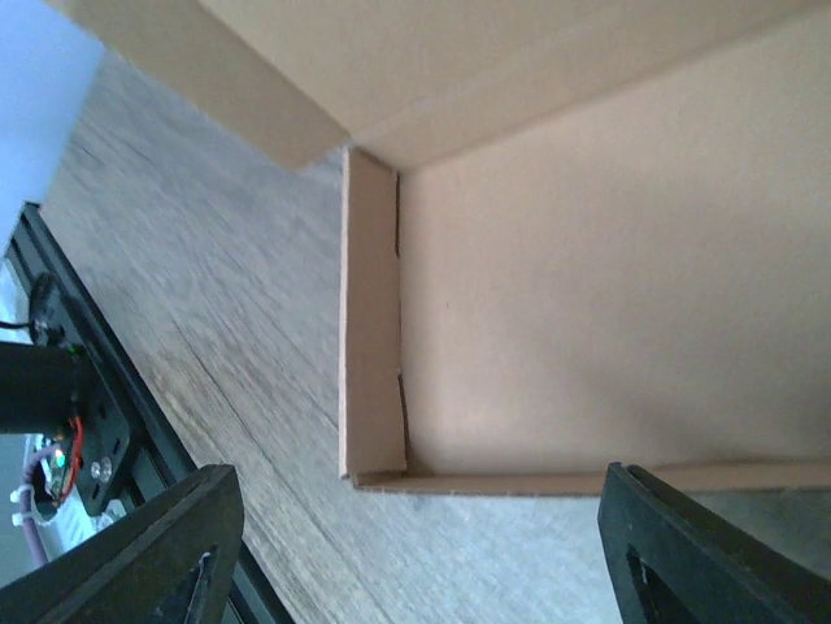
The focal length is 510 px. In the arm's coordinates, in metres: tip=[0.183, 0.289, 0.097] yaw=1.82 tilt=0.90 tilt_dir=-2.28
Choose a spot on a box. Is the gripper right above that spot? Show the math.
Box: at (587, 191)
Spot straight below the gripper: (561, 477)
Offset right in the picture ≈ 0.012 m
Offset up in the picture ≈ 0.096 m
Picture right, in the arm's axes = (cos(yaw), sin(yaw)) = (cos(1.82), sin(1.82)) = (-0.247, 0.969)
Picture up, in the arm's axes = (-sin(yaw), cos(yaw)) = (-0.969, -0.247)
Move = offset right · picture right + offset up · picture up = 0.012 · (-0.247, 0.969) + 0.096 · (-0.969, -0.247) = (-0.096, -0.012) m
New position = tip + move = (0.183, 0.289) + (-0.096, -0.012) = (0.087, 0.277) m
Length of the move = √((-0.096)² + (-0.012)²) = 0.097 m
Lined up (within 0.02 m)? 0.097 ≥ 0.02, so no
